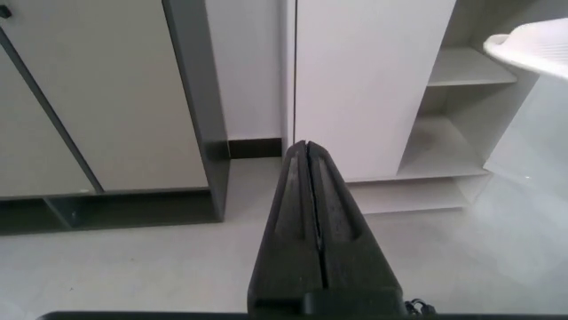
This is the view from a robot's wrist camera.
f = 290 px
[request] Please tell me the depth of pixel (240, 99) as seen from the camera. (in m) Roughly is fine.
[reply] I'd say 0.83 meters.
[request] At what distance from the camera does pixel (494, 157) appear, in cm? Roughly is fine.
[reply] 67 centimeters, roughly.
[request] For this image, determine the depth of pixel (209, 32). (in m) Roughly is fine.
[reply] Roughly 0.70 meters from the viewpoint.
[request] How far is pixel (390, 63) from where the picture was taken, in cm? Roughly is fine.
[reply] It's roughly 50 centimeters from the lens.
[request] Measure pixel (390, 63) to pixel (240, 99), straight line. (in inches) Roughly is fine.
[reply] ~18 inches
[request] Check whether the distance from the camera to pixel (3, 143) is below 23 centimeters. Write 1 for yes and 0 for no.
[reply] 0
